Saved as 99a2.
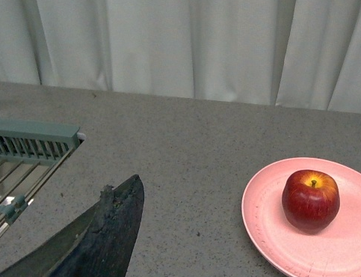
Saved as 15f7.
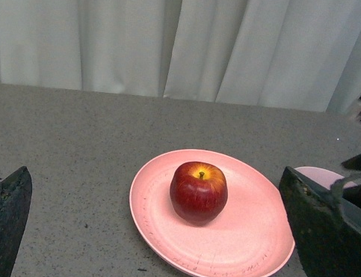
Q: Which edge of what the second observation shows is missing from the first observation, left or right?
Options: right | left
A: right
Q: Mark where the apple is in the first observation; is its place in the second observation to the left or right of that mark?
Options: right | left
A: left
